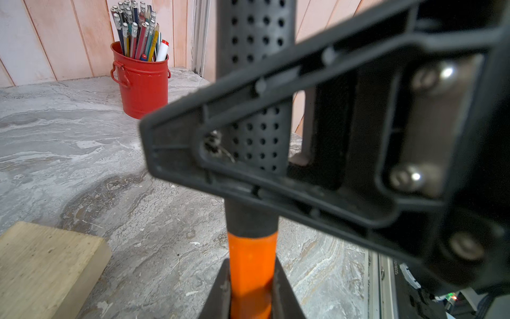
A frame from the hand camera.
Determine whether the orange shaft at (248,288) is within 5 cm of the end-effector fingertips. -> yes
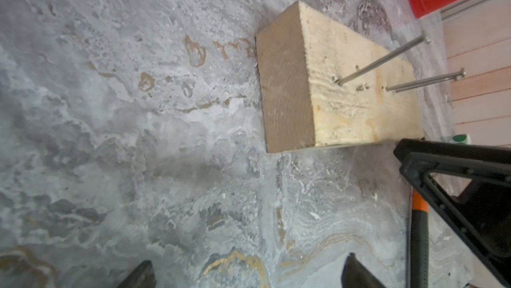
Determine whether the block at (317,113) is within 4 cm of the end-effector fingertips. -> no
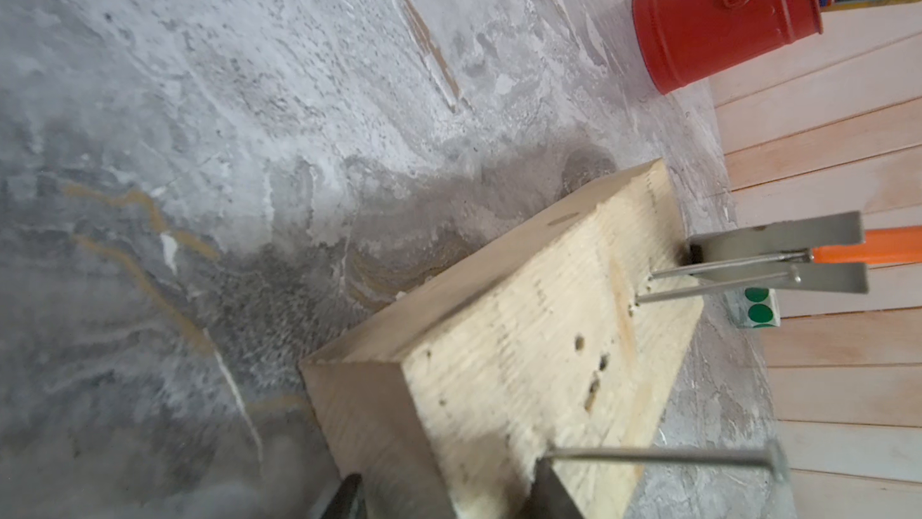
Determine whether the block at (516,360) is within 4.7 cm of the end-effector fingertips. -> yes
